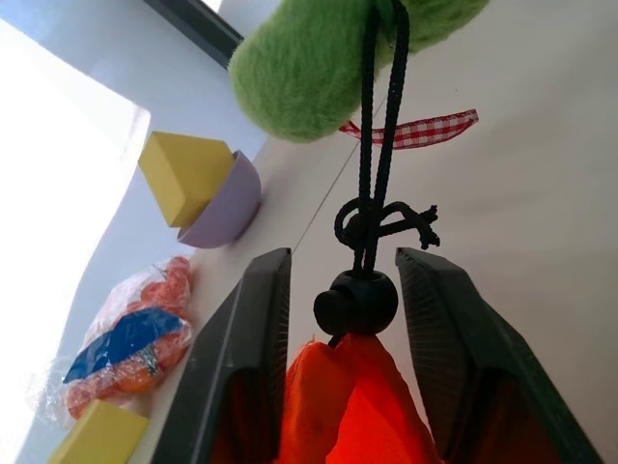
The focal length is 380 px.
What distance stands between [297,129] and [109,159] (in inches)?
30.46

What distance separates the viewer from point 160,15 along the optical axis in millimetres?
724

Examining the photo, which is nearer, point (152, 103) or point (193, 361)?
point (193, 361)

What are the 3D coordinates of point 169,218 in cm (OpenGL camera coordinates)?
(-14.6, 1.6, -40.1)

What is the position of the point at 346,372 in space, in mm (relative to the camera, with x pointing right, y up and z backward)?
(9, -35, -96)

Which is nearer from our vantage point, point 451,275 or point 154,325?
point 451,275

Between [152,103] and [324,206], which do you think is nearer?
[324,206]

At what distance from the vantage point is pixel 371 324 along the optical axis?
0.099 meters

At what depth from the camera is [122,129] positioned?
759 mm

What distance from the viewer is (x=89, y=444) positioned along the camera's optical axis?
32.7 cm

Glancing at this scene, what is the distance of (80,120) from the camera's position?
71.5cm

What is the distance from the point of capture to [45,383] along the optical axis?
1.296ft

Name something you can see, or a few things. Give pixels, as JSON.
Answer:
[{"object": "black cord lock", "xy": [356, 301]}]

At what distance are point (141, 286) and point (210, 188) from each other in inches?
6.29

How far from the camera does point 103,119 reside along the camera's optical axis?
2.412 feet

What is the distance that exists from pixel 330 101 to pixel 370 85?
10mm

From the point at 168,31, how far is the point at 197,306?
1.968 ft

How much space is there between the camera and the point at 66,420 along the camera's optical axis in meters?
0.375
